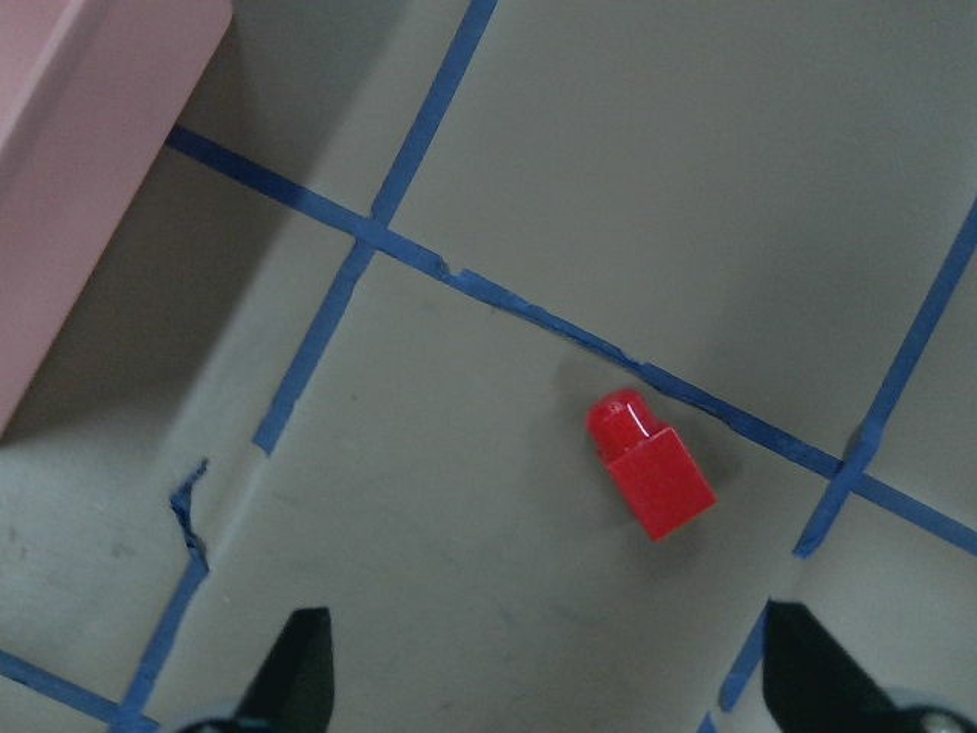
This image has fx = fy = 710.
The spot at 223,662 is 0.00m above the table.
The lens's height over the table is 0.30m.
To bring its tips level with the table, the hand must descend 0.15m.
